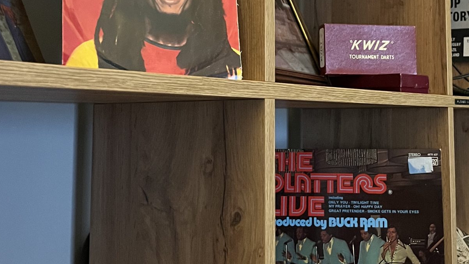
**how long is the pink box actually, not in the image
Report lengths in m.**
0.14 meters

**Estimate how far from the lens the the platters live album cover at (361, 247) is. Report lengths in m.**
1.57 meters

